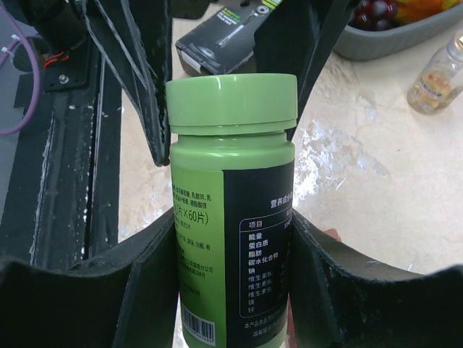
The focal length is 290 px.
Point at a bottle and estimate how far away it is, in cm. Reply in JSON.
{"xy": [232, 155], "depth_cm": 9.0}
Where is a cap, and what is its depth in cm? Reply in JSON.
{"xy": [247, 103], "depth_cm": 8.7}
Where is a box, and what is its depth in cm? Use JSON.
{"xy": [218, 47], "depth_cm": 37.8}
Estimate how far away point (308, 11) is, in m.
0.133
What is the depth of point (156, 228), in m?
0.110
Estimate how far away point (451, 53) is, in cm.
30.0
